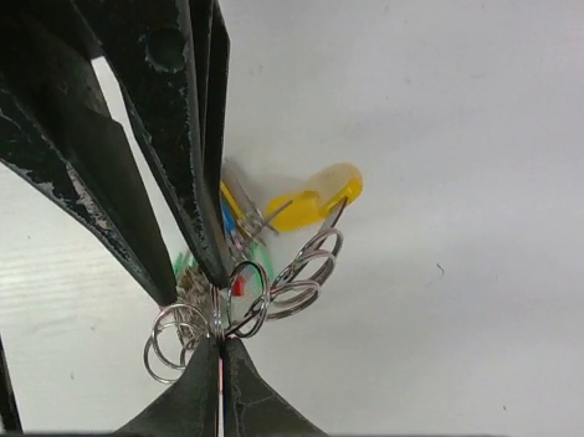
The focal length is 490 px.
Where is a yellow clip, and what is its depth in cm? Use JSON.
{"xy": [341, 181], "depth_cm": 31.1}
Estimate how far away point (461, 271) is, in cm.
33.1
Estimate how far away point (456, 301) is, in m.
0.337
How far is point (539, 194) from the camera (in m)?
0.318
